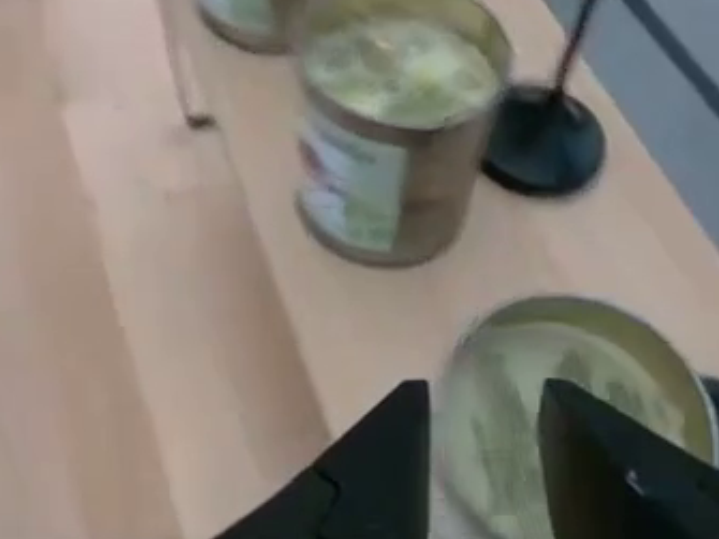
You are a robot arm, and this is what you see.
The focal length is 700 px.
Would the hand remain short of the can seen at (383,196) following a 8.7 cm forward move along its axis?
yes
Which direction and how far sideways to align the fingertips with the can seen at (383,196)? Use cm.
left by 2.1
